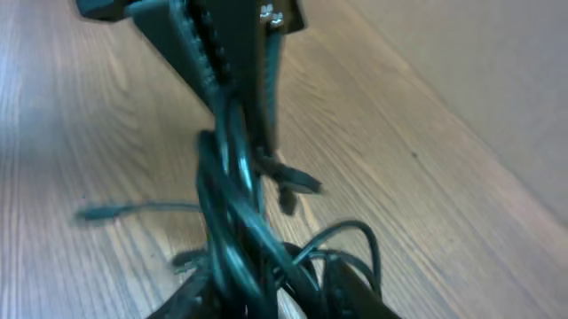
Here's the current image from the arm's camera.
the point at (147, 233) distance from viewpoint	29 centimetres
d_depth(the point at (497, 180), the point at (13, 234))	20 centimetres
the point at (174, 79) camera range	43 centimetres
the point at (428, 38) observed depth	56 centimetres
lens-to-point at (406, 196) distance	40 centimetres
Distance (the point at (174, 79), the point at (406, 196))	37 centimetres
